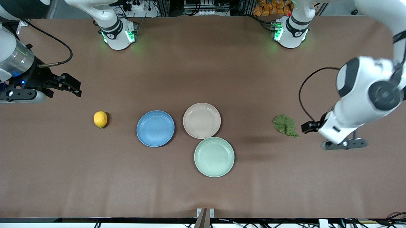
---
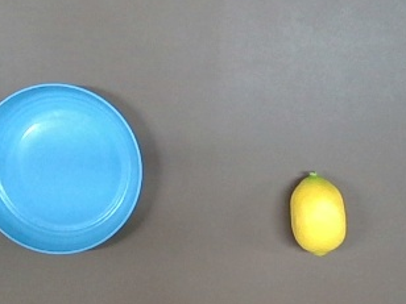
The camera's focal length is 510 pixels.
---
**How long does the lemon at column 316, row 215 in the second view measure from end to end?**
About 8.9 cm

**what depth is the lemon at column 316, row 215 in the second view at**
About 54.1 cm

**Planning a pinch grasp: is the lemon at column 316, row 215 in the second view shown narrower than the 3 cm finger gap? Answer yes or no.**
No

